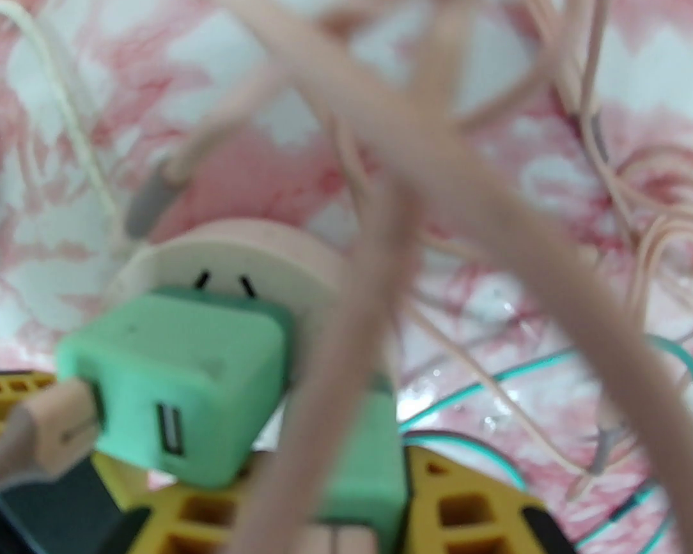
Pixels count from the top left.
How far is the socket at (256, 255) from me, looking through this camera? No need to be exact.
approximately 0.11 m
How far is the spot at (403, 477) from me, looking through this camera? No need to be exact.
approximately 0.07 m
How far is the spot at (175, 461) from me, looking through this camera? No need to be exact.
approximately 0.07 m
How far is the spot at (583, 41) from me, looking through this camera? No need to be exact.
approximately 0.11 m
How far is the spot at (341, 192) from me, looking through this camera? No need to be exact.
approximately 0.13 m
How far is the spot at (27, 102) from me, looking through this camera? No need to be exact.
approximately 0.13 m
